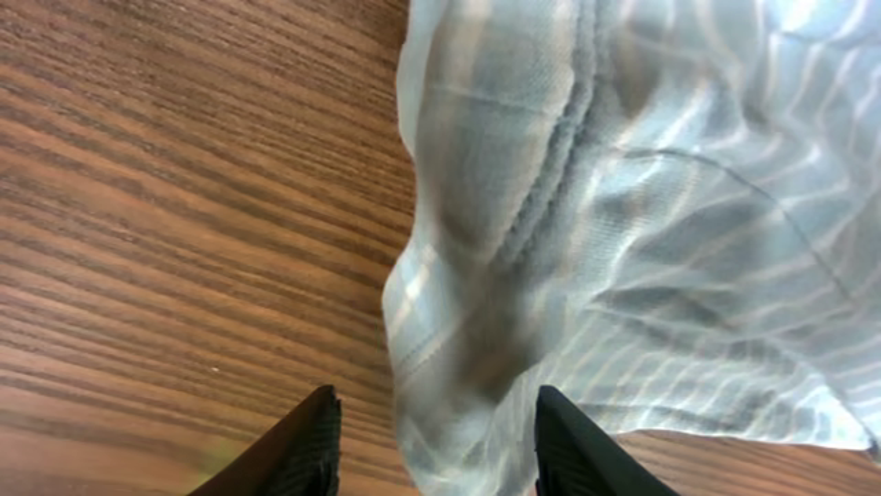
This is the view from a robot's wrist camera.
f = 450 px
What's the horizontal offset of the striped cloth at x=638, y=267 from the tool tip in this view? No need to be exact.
5 cm to the right.

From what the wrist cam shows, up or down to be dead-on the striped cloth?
Up.

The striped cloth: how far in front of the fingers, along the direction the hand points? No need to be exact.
Approx. 3 cm.

